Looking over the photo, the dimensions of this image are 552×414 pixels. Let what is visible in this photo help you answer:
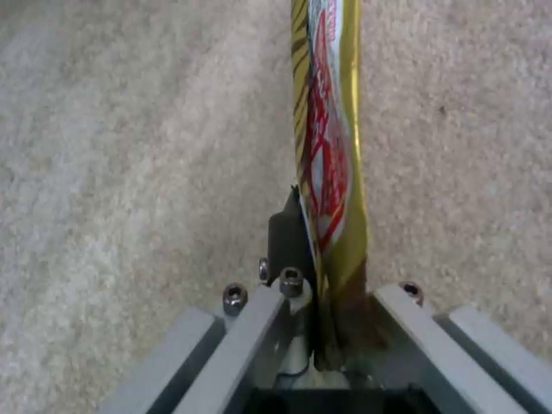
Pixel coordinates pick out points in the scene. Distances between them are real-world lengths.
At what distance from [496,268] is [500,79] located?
0.071 m

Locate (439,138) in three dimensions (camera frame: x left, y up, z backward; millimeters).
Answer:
(-76, 25, -132)

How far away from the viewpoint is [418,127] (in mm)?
135

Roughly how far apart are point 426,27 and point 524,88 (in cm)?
5.0

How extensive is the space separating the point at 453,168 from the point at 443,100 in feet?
0.090

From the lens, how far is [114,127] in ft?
0.524

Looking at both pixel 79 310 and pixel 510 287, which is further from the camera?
pixel 79 310

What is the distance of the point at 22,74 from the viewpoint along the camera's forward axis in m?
0.168

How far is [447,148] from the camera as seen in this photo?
0.130m

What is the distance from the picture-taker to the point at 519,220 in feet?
0.391

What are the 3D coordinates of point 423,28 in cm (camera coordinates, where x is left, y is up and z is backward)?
(-7.7, 7.2, -14.7)

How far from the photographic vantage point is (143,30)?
6.84 inches

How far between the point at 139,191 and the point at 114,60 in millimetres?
67

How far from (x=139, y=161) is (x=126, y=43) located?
6.1 cm

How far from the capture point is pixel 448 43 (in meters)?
0.143

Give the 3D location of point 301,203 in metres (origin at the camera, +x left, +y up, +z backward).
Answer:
(-0.011, 0.002, -0.126)

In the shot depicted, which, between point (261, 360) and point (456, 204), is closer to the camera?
point (261, 360)

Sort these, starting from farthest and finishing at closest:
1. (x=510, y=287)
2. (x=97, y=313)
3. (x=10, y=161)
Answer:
1. (x=10, y=161)
2. (x=97, y=313)
3. (x=510, y=287)

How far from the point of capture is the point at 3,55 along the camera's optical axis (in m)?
0.171

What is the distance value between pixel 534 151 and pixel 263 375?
141 mm

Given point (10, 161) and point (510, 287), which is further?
point (10, 161)

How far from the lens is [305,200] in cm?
12.0

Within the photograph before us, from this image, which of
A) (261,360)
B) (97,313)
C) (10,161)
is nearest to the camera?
(261,360)
